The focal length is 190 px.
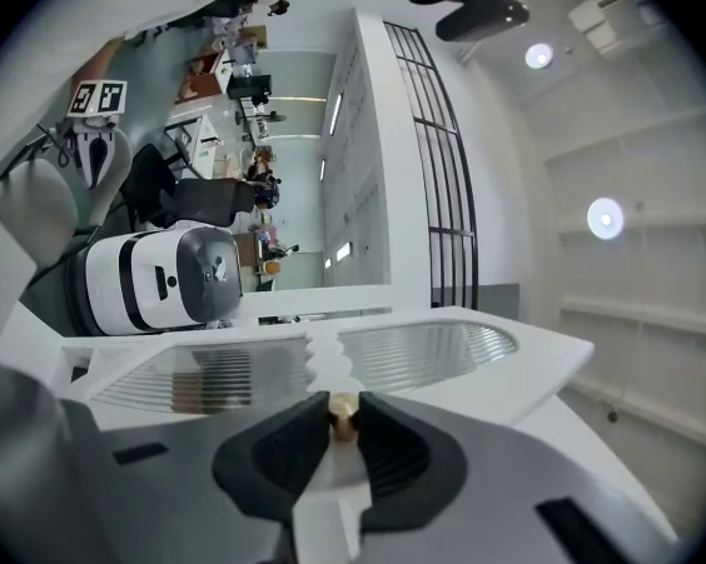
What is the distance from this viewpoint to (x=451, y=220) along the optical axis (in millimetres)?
2165

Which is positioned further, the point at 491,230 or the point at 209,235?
the point at 491,230

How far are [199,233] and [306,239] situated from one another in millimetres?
5708

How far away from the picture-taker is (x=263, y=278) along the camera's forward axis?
20.301 feet

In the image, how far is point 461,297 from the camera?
226.6 centimetres

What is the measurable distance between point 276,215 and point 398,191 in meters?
5.38

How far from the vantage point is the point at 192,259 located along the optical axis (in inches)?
28.51

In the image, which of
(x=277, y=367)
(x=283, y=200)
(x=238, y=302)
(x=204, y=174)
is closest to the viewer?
(x=277, y=367)

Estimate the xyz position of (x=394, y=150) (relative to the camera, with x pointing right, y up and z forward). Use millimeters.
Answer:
(448, 1402, 1799)

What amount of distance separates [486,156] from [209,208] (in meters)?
3.72

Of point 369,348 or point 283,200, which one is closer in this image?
point 369,348

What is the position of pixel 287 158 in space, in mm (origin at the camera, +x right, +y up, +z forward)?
(-2275, 4423, 5909)

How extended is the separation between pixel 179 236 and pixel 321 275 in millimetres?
5916

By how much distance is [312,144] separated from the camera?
19.915 feet

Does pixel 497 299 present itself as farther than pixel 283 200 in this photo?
No

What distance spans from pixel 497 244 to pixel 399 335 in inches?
121.13

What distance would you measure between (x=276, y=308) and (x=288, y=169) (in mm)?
6269

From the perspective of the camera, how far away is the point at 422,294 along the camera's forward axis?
6.140ft

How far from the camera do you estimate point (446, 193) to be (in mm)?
2190

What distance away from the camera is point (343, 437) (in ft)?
0.31

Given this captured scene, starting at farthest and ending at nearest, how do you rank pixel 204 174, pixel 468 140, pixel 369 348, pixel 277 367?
1. pixel 468 140
2. pixel 204 174
3. pixel 369 348
4. pixel 277 367

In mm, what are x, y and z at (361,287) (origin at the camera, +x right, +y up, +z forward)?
(75, -46, 1729)

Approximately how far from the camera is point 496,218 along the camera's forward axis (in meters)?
2.43
